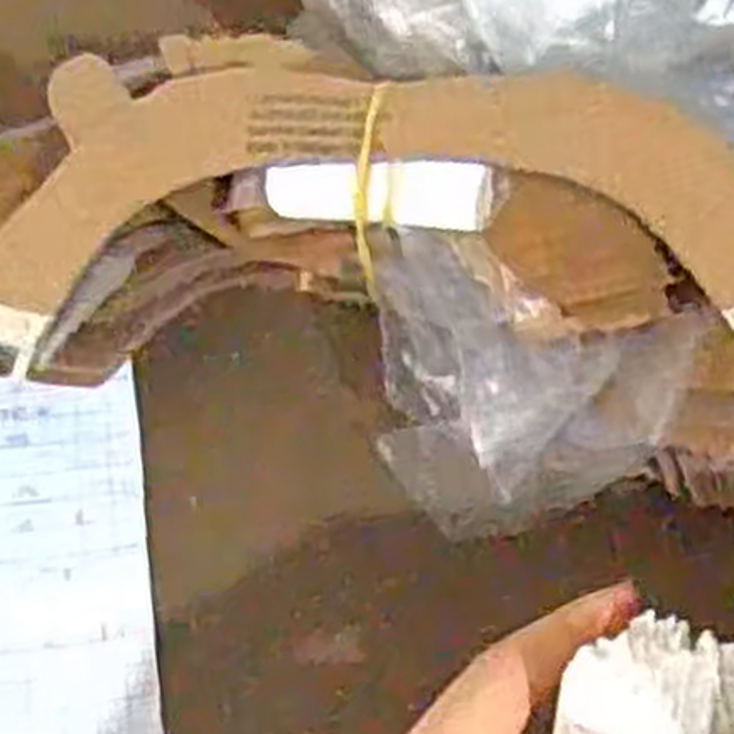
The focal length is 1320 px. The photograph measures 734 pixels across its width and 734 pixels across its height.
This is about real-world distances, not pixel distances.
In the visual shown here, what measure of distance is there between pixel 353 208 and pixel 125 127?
64 millimetres

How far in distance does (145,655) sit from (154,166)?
0.124 meters

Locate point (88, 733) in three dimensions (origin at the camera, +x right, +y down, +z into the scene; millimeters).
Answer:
(-69, 91, 324)

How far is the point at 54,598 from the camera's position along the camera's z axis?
34.0 centimetres

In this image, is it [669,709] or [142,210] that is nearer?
[669,709]

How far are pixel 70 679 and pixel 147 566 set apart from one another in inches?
1.37

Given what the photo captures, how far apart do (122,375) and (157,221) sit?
4.6 centimetres

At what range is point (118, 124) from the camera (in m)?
0.341

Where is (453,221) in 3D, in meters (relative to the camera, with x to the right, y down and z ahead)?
(0.021, -0.035, 0.317)

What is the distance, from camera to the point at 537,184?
1.019ft

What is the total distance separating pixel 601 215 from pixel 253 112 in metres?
0.089

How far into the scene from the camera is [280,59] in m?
0.336

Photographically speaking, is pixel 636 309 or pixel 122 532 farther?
pixel 122 532

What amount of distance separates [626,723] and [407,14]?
0.181m

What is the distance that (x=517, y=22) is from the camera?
0.319m

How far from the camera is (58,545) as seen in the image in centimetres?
34.6

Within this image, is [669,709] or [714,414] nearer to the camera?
[669,709]

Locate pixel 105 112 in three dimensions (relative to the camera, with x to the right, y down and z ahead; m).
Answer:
(-0.067, -0.065, 0.343)

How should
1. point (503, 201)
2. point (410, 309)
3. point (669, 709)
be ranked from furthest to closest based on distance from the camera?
point (410, 309)
point (503, 201)
point (669, 709)

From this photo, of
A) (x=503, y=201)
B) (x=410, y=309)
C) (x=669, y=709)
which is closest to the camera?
(x=669, y=709)

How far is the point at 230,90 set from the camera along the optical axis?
33.2 centimetres

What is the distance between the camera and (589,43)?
31.5 cm

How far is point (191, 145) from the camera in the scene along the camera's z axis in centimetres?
33.1
